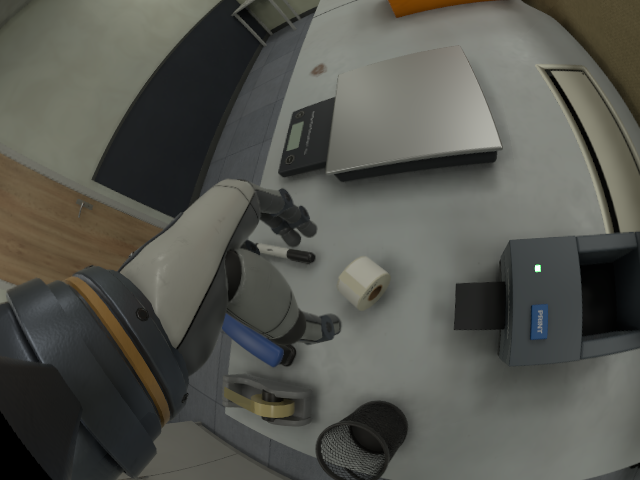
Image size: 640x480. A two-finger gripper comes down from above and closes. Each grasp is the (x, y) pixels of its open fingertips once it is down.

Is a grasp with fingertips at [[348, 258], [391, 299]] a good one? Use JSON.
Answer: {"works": true}

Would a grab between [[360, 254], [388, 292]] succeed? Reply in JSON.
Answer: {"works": true}

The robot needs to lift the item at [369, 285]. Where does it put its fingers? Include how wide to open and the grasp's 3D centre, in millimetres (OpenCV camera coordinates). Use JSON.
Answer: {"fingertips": [[346, 311], [385, 255]], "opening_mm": 90, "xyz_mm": [60, 57, 322]}

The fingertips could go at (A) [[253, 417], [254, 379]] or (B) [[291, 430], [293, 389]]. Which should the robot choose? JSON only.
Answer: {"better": "A", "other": "off_balance"}

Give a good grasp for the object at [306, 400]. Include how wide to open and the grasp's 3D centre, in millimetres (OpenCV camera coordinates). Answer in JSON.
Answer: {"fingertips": [[258, 419], [262, 370]], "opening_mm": 86, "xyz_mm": [-92, 239, 332]}

